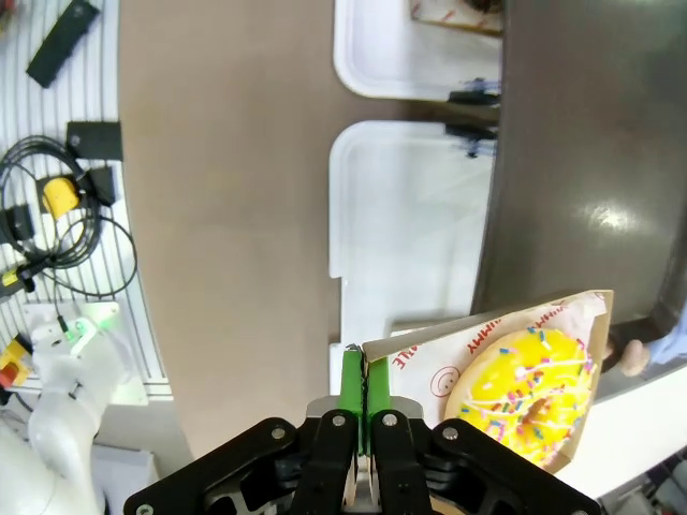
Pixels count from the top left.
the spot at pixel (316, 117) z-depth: 0.407 m
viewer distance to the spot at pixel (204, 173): 0.412 m
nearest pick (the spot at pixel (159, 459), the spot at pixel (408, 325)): the spot at pixel (408, 325)
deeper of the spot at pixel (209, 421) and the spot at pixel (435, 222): the spot at pixel (209, 421)
